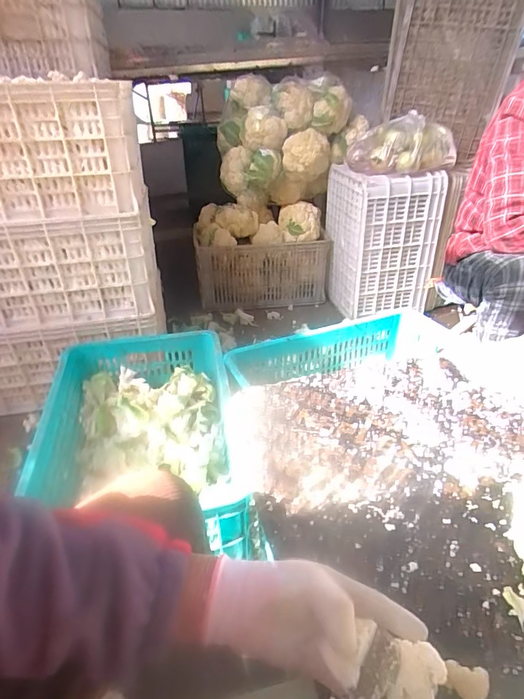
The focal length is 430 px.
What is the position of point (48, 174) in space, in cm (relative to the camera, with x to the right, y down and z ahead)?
(-45.6, -37.4, 92.9)

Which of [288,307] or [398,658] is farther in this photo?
[288,307]

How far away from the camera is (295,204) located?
1.764 metres

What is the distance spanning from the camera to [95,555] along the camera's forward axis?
29.6 centimetres

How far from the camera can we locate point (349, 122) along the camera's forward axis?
5.456 feet

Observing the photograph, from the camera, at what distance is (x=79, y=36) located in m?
1.098

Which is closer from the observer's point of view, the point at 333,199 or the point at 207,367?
the point at 207,367

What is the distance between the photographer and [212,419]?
1.068 m

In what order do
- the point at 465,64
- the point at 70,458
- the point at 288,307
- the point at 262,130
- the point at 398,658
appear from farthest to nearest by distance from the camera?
1. the point at 288,307
2. the point at 262,130
3. the point at 465,64
4. the point at 70,458
5. the point at 398,658

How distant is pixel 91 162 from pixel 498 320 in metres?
0.953

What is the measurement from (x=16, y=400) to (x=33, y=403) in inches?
1.75

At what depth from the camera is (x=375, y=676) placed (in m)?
0.305

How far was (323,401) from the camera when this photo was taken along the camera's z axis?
68.1 centimetres

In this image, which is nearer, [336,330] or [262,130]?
[336,330]

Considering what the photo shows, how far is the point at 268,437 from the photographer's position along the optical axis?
2.044 feet

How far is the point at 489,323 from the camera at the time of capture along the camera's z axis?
980 millimetres

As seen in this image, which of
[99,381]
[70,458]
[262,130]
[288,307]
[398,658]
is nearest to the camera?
[398,658]

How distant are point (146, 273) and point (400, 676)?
97.7 cm

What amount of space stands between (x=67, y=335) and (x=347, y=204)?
1030mm

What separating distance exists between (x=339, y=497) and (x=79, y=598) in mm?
322

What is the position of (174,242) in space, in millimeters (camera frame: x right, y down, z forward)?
(-400, -487, 1983)

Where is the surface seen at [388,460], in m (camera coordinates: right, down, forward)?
(0.168, 0.147, 0.572)
